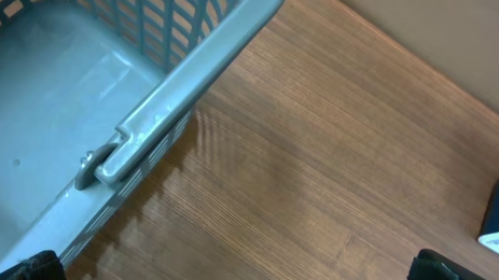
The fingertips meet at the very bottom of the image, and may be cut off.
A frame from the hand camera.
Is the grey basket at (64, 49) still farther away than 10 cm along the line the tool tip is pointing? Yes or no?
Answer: Yes
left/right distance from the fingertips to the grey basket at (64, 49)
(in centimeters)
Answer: 20.4 to the left
